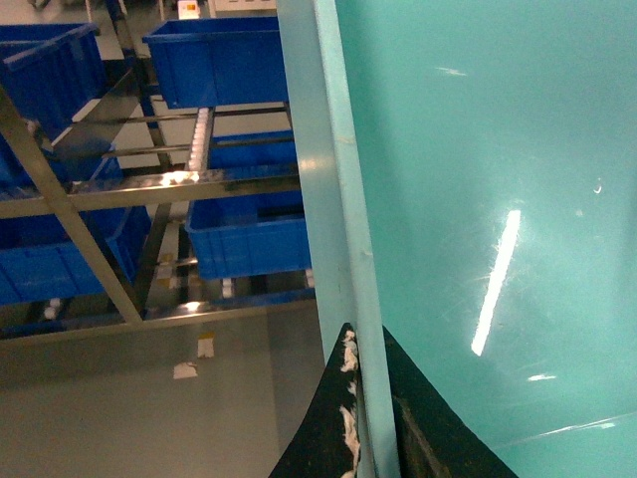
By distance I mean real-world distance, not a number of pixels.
What's the length of the vector from the point at (407, 322) to the point at (332, 52)? Tell me briefly.
Answer:
Looks like 12.5 cm.
For this image, determine the depth of the point at (205, 170). Answer in a sentence.
Answer:
The point at (205, 170) sits about 74.9 cm away.
Camera distance of the point at (332, 52)? Answer in a sentence.
Answer:
It's roughly 7.1 cm from the lens.
is the point at (407, 322) closer than 10 cm to the camera
Write 1 for yes and 0 for no.
Answer:
0
Distance of the point at (57, 115) from camera < 50 cm? Write 1 for yes and 0 for no.
Answer:
0
